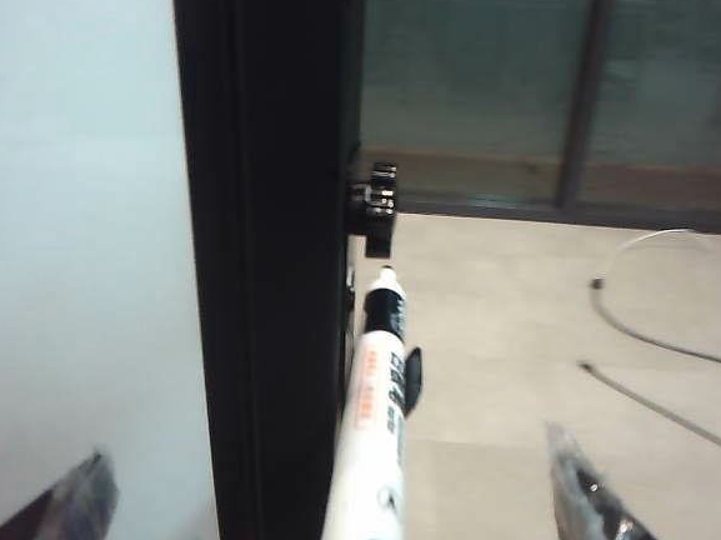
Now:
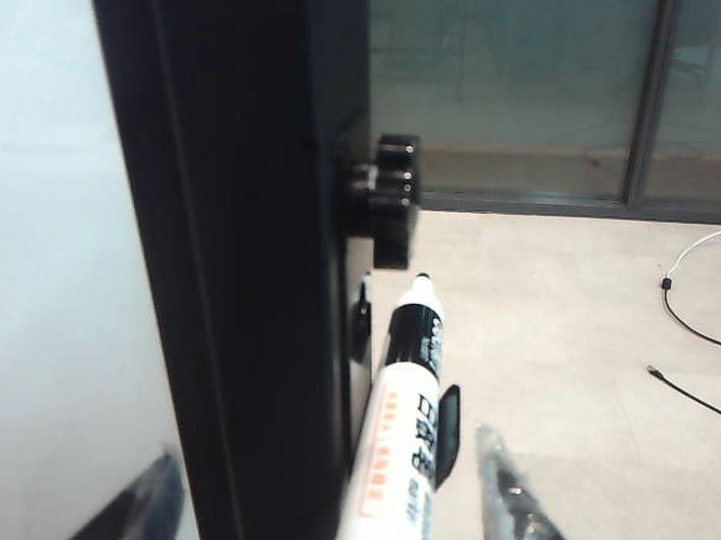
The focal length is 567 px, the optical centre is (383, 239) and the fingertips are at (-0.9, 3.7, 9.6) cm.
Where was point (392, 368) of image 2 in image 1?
[370, 334]
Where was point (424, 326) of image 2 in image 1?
[391, 305]
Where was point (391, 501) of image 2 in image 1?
[377, 419]
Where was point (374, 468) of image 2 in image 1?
[362, 399]
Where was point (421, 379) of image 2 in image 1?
[392, 342]
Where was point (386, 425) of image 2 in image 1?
[369, 372]
